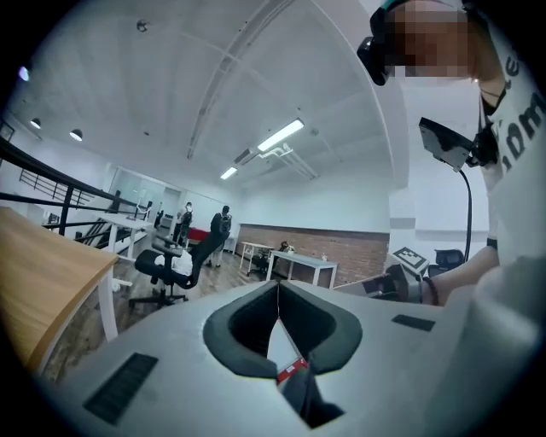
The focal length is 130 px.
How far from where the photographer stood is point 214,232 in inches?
52.93

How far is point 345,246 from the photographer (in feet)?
7.870

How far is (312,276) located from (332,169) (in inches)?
102.59

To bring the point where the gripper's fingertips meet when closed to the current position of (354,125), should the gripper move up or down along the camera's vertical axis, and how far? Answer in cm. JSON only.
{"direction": "up", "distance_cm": 180.8}

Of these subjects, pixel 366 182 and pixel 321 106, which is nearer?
pixel 321 106

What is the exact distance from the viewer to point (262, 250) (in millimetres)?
3434

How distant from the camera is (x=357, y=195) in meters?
2.369

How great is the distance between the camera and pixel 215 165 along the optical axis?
184.79 inches

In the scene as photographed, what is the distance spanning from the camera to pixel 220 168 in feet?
15.983

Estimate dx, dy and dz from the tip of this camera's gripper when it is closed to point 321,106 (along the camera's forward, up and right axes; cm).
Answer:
(168.6, 203.9, 78.1)

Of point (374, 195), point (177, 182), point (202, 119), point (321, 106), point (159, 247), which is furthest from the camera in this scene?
point (177, 182)

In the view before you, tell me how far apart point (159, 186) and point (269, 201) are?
5.113 meters

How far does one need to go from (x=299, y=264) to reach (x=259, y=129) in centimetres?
341.9

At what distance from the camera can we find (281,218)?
12.438ft

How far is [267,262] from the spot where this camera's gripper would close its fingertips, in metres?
3.044

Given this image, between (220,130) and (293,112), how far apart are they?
79.02 inches

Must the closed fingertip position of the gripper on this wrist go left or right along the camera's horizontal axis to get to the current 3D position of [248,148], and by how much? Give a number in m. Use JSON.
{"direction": "left", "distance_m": 0.649}

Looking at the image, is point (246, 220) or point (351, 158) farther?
point (246, 220)

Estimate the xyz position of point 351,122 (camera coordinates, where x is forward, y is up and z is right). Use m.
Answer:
(1.884, 1.788, 1.386)

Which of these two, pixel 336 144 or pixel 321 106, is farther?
pixel 336 144

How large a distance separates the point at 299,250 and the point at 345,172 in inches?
85.50

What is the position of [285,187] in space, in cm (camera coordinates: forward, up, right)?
(400.6, 97.9, 27.9)

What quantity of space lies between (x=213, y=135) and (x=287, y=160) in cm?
226.3

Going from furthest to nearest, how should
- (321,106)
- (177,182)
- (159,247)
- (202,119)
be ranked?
1. (177,182)
2. (202,119)
3. (321,106)
4. (159,247)

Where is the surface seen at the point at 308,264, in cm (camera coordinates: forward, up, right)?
(202.4, -75.5, 52.2)

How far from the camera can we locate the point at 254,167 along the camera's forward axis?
3.447 metres

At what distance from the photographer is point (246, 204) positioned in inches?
218.91
